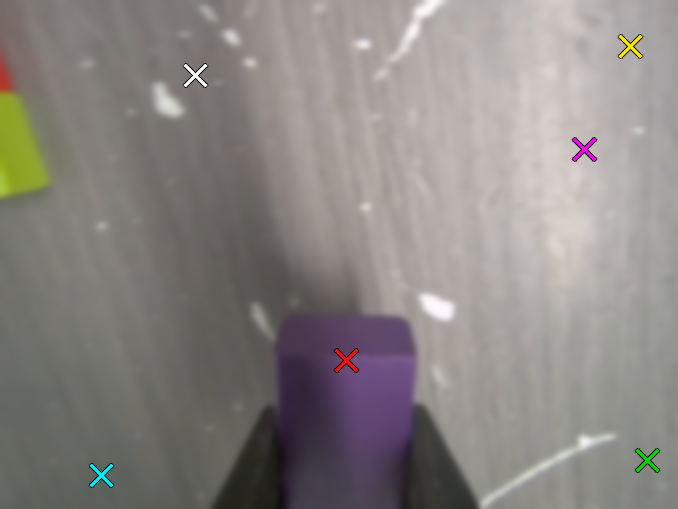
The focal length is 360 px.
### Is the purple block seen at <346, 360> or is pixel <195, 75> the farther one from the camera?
pixel <195, 75>

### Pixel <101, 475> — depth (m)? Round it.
0.17 m

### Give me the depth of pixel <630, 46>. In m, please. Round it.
0.09 m

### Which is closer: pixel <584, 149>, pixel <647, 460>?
pixel <584, 149>

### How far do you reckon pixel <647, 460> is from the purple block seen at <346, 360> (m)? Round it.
0.12 m

